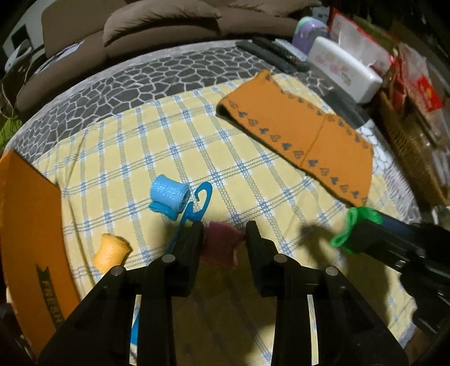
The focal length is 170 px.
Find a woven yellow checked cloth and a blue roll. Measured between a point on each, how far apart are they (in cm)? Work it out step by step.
Woven yellow checked cloth: at (103, 169), depth ≈ 16.2 cm
Blue roll: at (169, 194), depth ≈ 13.5 cm
Gap in the image plane ≈ 9.5 cm
Depth gap = 16.2 - 13.5 = 2.7 cm
Straight-line distance = √(gap in the image plane² + depth gap²) = √(9.5² + 2.7²) = 9.9 cm
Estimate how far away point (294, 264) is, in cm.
7.2
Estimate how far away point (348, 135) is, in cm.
19.7
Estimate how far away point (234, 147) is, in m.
0.188
